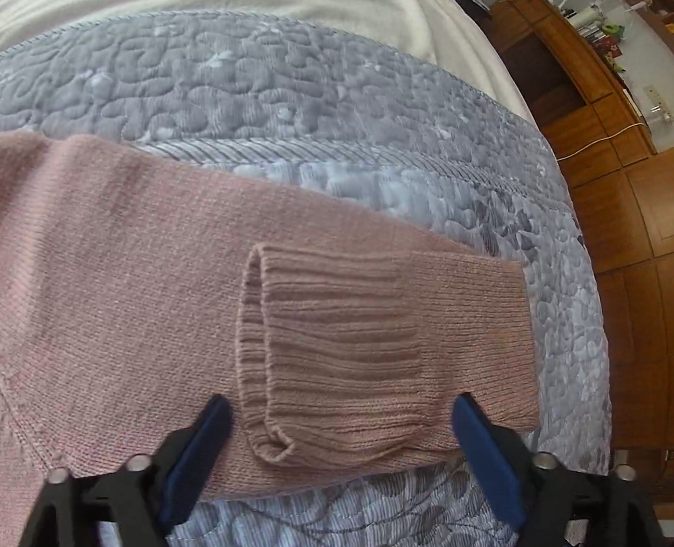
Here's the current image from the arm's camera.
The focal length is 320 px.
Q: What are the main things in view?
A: Pink knit garment, grey quilted cover, pale sheet, wooden furniture, white cord, gripper fingers
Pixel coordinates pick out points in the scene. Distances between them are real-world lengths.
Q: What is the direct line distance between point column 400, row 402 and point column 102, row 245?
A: Estimated: 147 mm.
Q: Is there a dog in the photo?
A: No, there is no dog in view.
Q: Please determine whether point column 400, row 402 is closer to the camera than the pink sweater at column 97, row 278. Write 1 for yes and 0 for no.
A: 0
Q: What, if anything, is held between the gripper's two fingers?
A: Nothing clearly gripped
